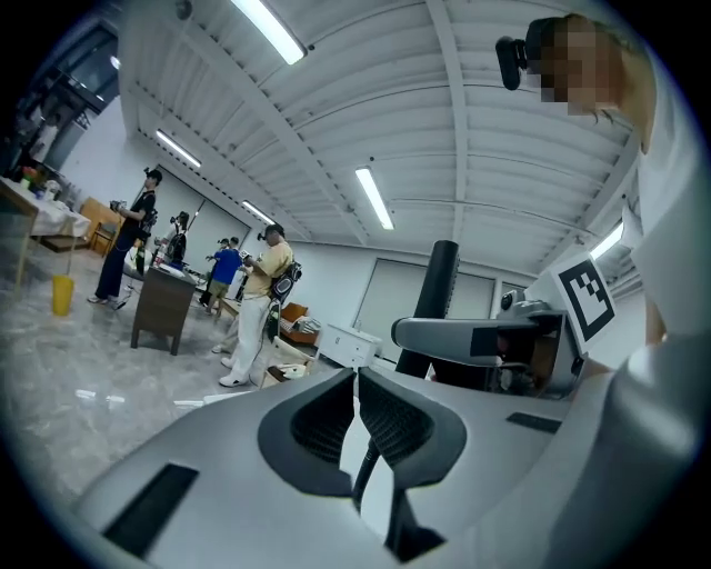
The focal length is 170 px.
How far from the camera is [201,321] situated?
220.0 cm

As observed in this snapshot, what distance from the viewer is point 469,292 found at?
9.399ft

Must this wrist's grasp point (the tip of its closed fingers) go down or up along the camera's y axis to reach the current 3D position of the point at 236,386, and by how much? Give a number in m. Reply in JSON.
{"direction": "down", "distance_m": 0.905}

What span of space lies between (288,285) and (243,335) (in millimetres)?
616

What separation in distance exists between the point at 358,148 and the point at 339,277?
9.419ft

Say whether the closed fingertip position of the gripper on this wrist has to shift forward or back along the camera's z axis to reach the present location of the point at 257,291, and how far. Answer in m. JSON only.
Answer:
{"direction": "forward", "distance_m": 1.274}

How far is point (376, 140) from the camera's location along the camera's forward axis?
156.3cm

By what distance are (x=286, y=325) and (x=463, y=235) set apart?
3875 mm

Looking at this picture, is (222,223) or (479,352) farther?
(222,223)

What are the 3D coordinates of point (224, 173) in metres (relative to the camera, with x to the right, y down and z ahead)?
(-2.877, -2.491, 2.739)

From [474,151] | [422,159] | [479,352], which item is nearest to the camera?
[479,352]

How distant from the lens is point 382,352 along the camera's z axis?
10.561ft

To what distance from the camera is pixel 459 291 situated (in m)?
2.96

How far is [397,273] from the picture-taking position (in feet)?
11.89

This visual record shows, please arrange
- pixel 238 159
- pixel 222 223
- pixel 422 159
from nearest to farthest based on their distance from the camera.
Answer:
pixel 422 159, pixel 238 159, pixel 222 223

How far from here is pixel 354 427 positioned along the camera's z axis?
745 mm

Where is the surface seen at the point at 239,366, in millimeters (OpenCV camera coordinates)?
(-1077, 746, 1295)

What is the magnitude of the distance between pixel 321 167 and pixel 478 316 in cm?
368.1

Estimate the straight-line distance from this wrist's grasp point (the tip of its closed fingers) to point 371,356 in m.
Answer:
3.08

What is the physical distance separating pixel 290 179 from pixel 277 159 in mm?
471

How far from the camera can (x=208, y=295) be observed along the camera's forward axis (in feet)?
10.04

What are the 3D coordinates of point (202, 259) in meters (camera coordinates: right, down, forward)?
(-4.382, -0.772, 3.820)

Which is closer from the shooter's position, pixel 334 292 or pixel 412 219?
pixel 412 219

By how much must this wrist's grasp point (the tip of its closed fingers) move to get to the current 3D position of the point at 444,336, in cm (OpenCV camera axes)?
(5.8, -1.7, 0.2)

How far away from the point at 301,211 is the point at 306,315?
2.59 meters

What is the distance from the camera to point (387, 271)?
3738 millimetres

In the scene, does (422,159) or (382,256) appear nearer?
(422,159)
